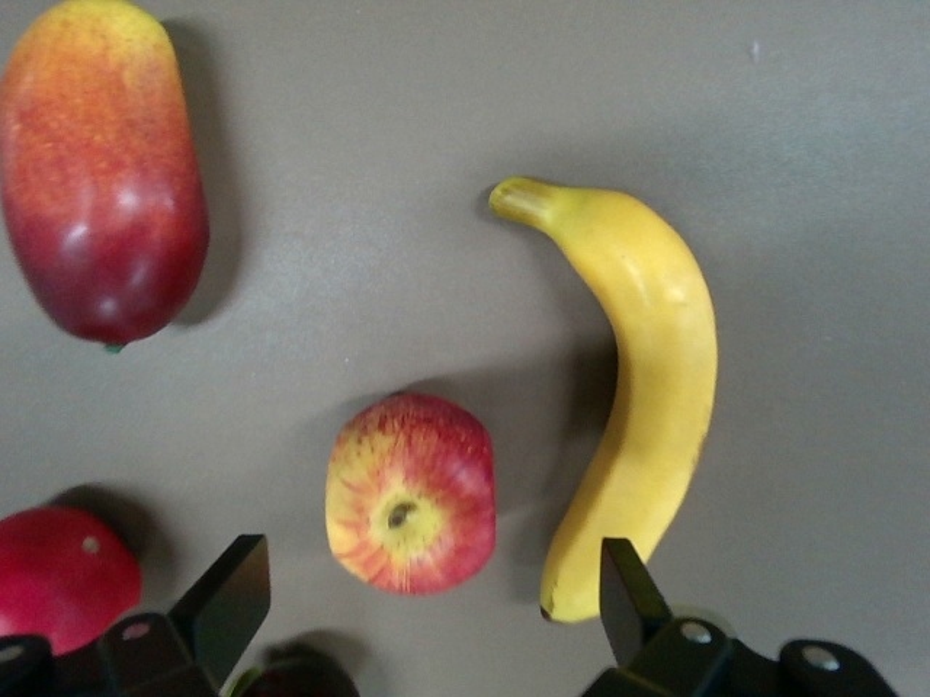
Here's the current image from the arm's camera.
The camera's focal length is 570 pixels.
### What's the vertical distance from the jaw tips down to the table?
9.5 cm

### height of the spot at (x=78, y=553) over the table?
3.9 cm

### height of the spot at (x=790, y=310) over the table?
0.0 cm

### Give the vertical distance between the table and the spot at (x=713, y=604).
0.0 cm

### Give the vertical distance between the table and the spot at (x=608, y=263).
3.1 cm

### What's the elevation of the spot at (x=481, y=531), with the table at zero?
6.2 cm

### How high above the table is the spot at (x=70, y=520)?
2.6 cm

